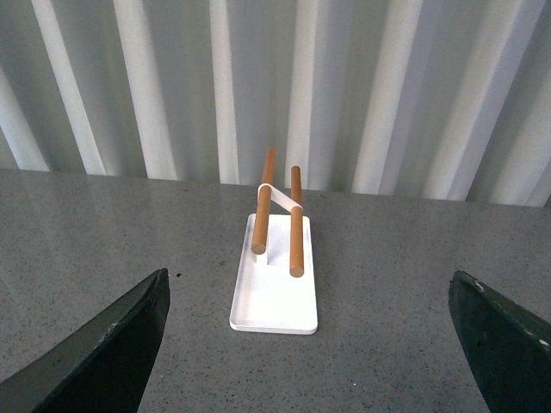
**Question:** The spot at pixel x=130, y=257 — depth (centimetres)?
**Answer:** 51.2

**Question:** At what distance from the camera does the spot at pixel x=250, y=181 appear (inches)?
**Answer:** 28.5

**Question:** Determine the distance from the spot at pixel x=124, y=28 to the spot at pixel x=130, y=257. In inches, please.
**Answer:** 14.8

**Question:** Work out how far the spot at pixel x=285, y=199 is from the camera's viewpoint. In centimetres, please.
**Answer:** 43.7

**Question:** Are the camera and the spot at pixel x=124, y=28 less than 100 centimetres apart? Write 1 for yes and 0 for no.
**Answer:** 1

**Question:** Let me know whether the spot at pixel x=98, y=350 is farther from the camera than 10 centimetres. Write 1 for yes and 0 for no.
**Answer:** 0

